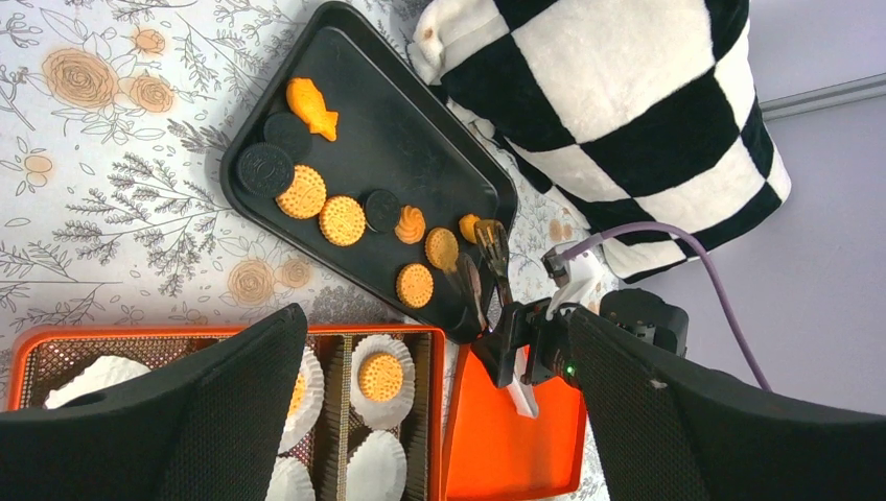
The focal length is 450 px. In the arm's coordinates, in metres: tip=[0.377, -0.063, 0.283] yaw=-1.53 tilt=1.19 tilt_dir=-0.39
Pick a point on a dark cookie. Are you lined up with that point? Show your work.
Dark cookie: pixel (265, 166)
Where the gripper would land, going straight down: (182, 311)
Offset right in the image ≈ 0.047 m
Offset up in the image ≈ 0.119 m
Image right, in the arm's axes = (cos(yaw), sin(yaw)) = (cos(-1.53), sin(-1.53)) = (0.041, -0.999)
Image up, in the arm's axes = (-sin(yaw), cos(yaw)) = (0.999, 0.041)
Move = offset right · image right + offset up · image up = 0.047 · (0.041, -0.999) + 0.119 · (0.999, 0.041) = (0.121, -0.042) m
Target = tip + move = (0.377, -0.063) + (0.121, -0.042) = (0.498, -0.105) m
Distance to move = √(0.121² + (-0.042)²) = 0.128 m
Lined up (within 0.02 m)? 0.128 ≥ 0.02, so no
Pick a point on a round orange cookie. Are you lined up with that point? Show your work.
Round orange cookie: pixel (379, 376)
Where the gripper would land, going straight down: (182, 311)
Offset right in the image ≈ 0.178 m
Offset up in the image ≈ -0.062 m
Image right, in the arm's axes = (cos(yaw), sin(yaw)) = (cos(-1.53), sin(-1.53)) = (0.041, -0.999)
Image up, in the arm's axes = (-sin(yaw), cos(yaw)) = (0.999, 0.041)
Move = offset right · image right + offset up · image up = 0.178 · (0.041, -0.999) + (-0.062) · (0.999, 0.041) = (-0.055, -0.180) m
Target = tip + move = (0.377, -0.063) + (-0.055, -0.180) = (0.322, -0.243) m
Distance to move = √((-0.055)² + (-0.180)²) = 0.188 m
Lined up (within 0.02 m)? 0.188 ≥ 0.02, so no
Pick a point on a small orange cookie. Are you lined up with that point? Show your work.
Small orange cookie: pixel (343, 219)
Where the gripper would land, going straight down: (182, 311)
Offset right in the image ≈ 0.130 m
Offset up in the image ≈ 0.089 m
Image right, in the arm's axes = (cos(yaw), sin(yaw)) = (cos(-1.53), sin(-1.53)) = (0.041, -0.999)
Image up, in the arm's axes = (-sin(yaw), cos(yaw)) = (0.999, 0.041)
Move = offset right · image right + offset up · image up = 0.130 · (0.041, -0.999) + 0.089 · (0.999, 0.041) = (0.094, -0.126) m
Target = tip + move = (0.377, -0.063) + (0.094, -0.126) = (0.471, -0.189) m
Distance to move = √(0.094² + (-0.126)²) = 0.157 m
Lined up (within 0.02 m)? 0.157 ≥ 0.02, so no
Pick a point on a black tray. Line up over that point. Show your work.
Black tray: pixel (404, 150)
Where the gripper would land, going straight down: (182, 311)
Offset right in the image ≈ 0.211 m
Offset up in the image ≈ 0.181 m
Image right, in the arm's axes = (cos(yaw), sin(yaw)) = (cos(-1.53), sin(-1.53)) = (0.041, -0.999)
Image up, in the arm's axes = (-sin(yaw), cos(yaw)) = (0.999, 0.041)
Move = offset right · image right + offset up · image up = 0.211 · (0.041, -0.999) + 0.181 · (0.999, 0.041) = (0.189, -0.203) m
Target = tip + move = (0.377, -0.063) + (0.189, -0.203) = (0.566, -0.266) m
Distance to move = √(0.189² + (-0.203)²) = 0.277 m
Lined up already (within 0.02 m)? 0.277 ≥ 0.02, so no
